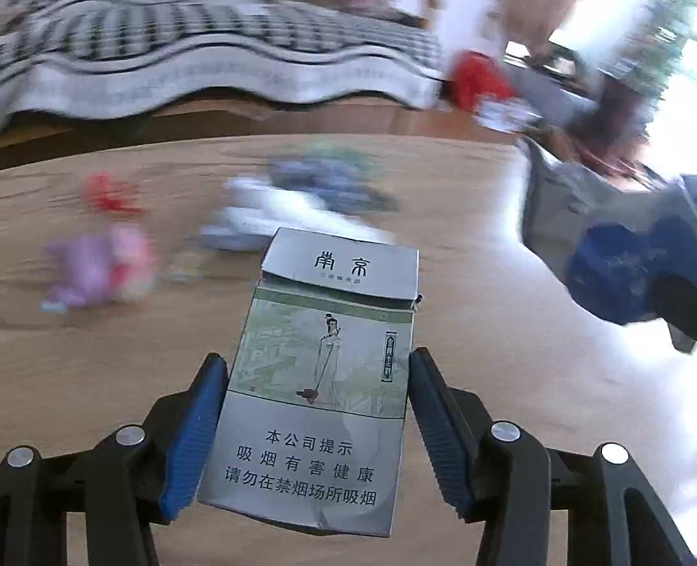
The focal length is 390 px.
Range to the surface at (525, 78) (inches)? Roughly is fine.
Around 89 inches
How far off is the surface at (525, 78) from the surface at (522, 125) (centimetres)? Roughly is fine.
Around 43 centimetres
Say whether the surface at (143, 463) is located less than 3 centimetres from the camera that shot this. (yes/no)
No
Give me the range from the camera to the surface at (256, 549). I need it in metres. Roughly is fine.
Around 0.16 metres
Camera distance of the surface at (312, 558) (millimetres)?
Around 163 millimetres
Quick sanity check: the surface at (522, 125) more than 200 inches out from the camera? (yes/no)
No
